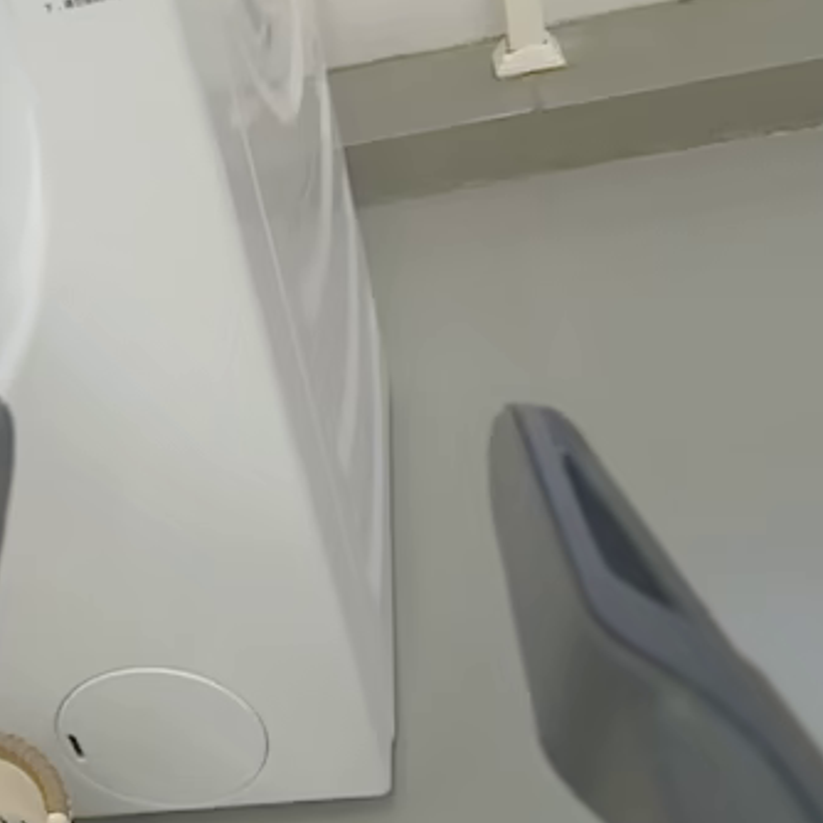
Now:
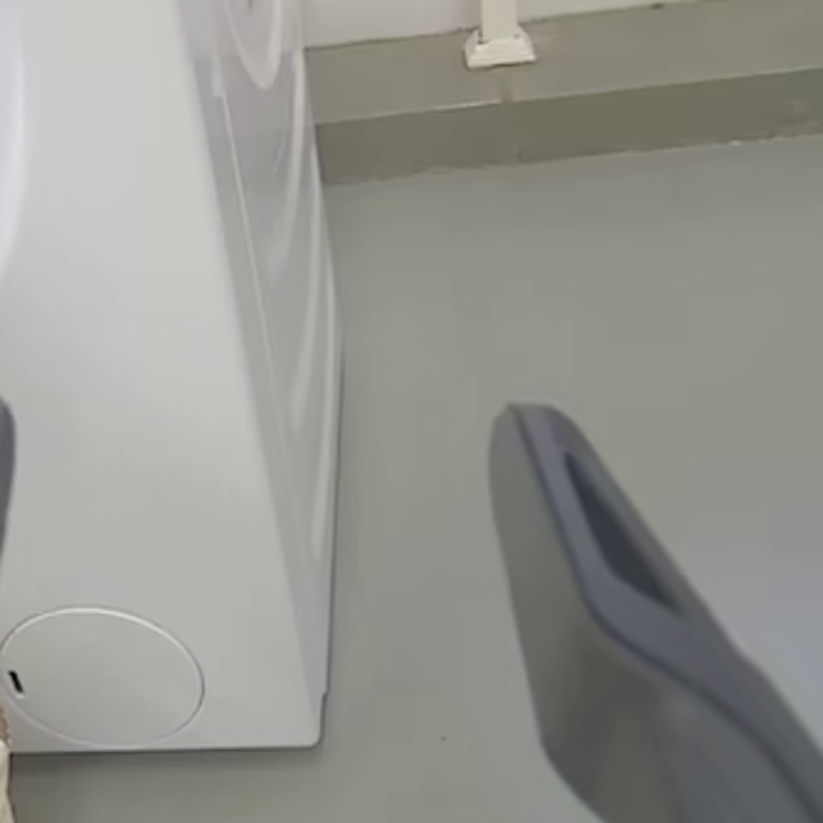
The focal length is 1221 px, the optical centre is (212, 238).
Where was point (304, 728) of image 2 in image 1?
[374, 777]
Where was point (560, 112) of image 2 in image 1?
[595, 115]
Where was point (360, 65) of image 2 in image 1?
[387, 82]
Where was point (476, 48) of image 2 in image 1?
[504, 57]
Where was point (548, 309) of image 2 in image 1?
[599, 320]
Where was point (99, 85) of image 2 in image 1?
[114, 138]
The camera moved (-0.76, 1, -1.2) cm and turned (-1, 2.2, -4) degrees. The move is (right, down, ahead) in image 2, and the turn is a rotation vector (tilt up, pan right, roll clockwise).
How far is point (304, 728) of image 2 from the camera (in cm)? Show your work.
Same point in image 1: (374, 777)
Lens distortion: small
Corrected for the turn = (374, 777) rotated by (1, -2.2, 4) degrees = (289, 758)
Shift in y = 758 − 728 = 30 px
Pixels from centre = 758 − 238 = 520 px
Depth = (focal length × move down − pixels from centre × move ahead) ÷ shift = (1221 × 1 − 520 × (-1.2)) ÷ 30 = (1221 − (-624)) ÷ 30 = 1845 ÷ 30 = 61.5 cm
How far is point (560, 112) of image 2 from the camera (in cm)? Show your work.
Same point in image 1: (595, 115)
Lens distortion: small
Corrected for the turn = (595, 115) rotated by (1, -2.2, 4) degrees = (553, 120)
Shift in y = 120 − 112 = 8 px, too small to triangulate
Depth by eye ≈ 124.1 cm
